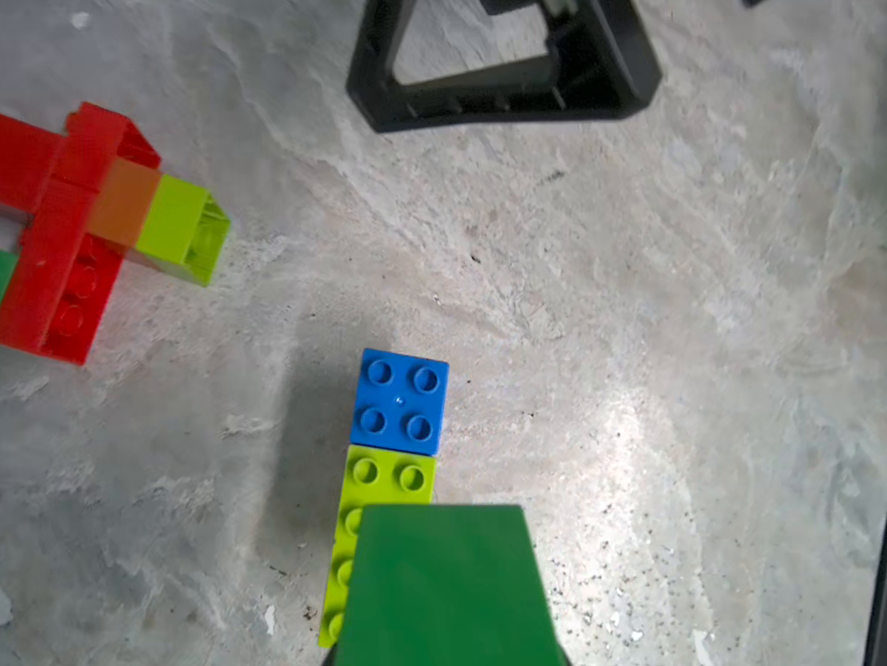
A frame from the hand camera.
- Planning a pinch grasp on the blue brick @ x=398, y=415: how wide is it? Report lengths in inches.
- 1.2 inches
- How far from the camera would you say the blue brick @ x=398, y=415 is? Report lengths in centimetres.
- 17.6 centimetres
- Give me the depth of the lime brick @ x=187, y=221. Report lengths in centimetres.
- 19.9 centimetres
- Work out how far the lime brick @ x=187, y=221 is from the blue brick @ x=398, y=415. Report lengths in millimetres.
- 114 millimetres
